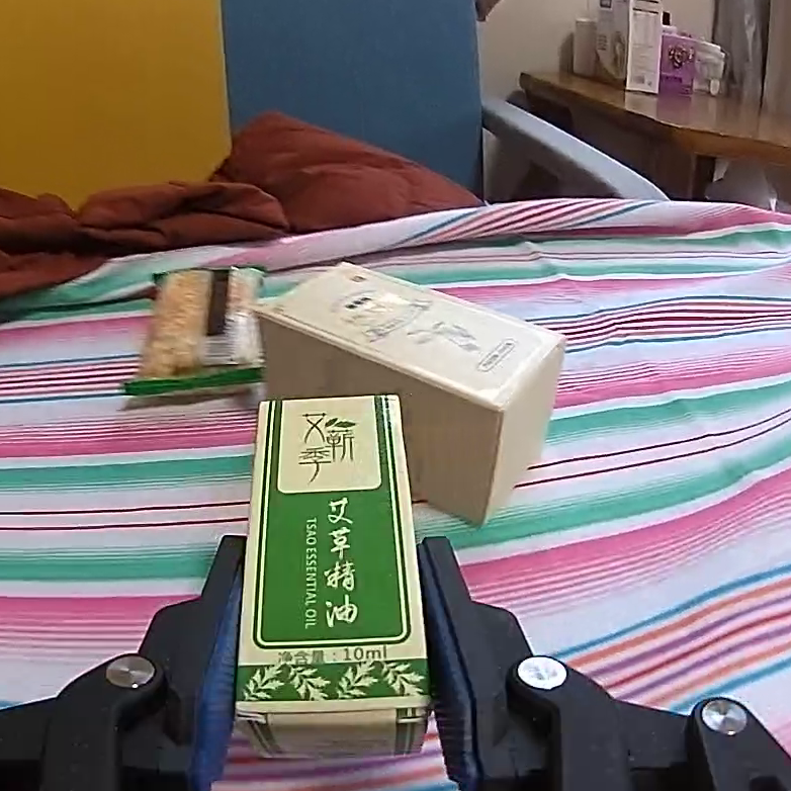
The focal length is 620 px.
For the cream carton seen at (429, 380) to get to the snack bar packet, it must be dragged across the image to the left.
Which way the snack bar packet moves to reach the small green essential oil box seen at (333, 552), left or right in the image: right.
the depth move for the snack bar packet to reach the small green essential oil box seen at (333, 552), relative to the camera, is closer
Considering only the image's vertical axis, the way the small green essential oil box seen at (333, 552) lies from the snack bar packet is down.
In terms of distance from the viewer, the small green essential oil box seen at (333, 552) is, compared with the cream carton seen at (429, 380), closer.
